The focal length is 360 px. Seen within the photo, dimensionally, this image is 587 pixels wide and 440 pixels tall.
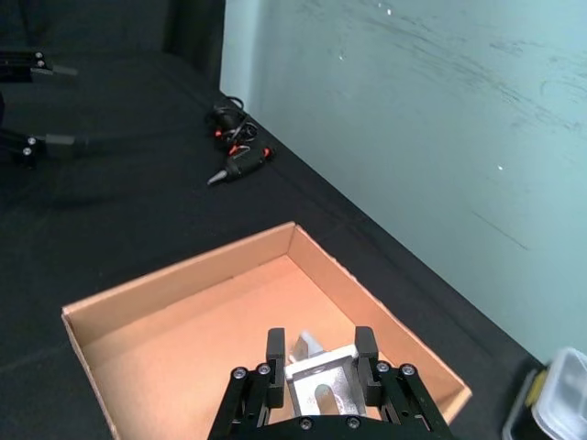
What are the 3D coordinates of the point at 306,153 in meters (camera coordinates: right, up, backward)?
(0.037, 0.176, -0.946)

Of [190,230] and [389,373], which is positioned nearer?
[389,373]

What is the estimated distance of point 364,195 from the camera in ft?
2.709

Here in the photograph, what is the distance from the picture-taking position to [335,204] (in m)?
0.462

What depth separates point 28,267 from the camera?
29.3cm

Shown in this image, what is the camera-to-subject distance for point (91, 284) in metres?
0.294

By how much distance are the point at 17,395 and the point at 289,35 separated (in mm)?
888

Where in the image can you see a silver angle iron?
(321, 378)

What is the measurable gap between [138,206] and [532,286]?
1.985 ft

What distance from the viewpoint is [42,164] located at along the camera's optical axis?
1.291ft

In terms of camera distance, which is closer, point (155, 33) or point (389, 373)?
point (389, 373)

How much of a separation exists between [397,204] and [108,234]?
0.577m

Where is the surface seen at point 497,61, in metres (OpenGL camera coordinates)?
(0.311, 0.241, -0.543)

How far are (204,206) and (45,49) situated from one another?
54.8 centimetres

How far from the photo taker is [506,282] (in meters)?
0.618

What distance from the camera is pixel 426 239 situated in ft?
2.372

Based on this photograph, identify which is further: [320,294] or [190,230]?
[190,230]

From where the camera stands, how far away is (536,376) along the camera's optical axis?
1.007ft
